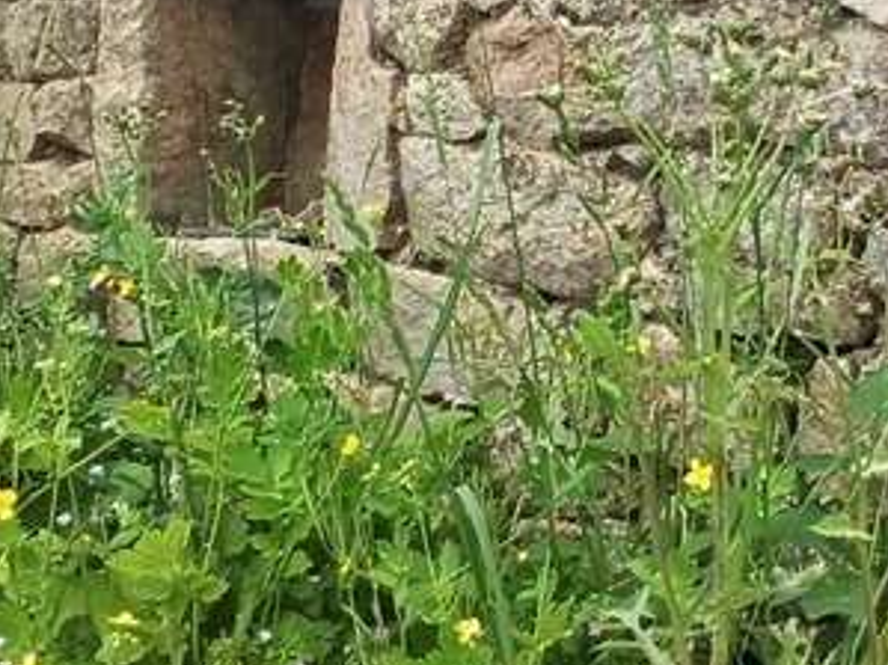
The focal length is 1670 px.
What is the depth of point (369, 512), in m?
1.734
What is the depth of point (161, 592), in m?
1.577
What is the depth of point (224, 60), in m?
2.708
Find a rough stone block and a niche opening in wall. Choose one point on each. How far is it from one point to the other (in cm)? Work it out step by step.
Rough stone block: pixel (524, 215), depth ≈ 214.0 cm
Niche opening in wall: pixel (242, 90), depth ≈ 271.9 cm
Difference in the image plane ≈ 48.6 cm
Depth difference = 271.9 - 214.0 = 57.9 cm
Total distance = √(difference in the image plane² + depth difference²) = √(48.6² + 57.9²) = 75.6 cm
